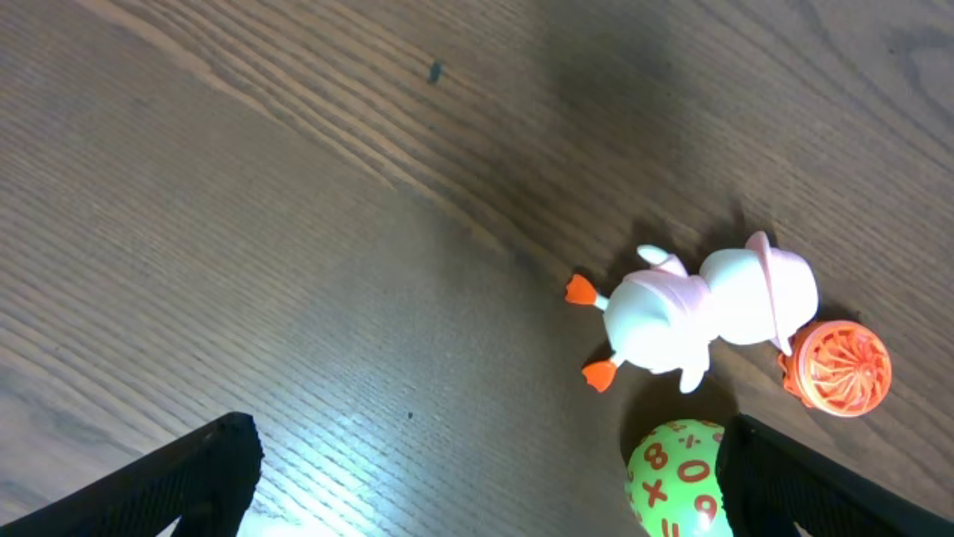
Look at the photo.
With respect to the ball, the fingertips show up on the left side of the frame.
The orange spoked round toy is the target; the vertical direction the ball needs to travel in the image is up.
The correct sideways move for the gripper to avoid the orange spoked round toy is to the left.
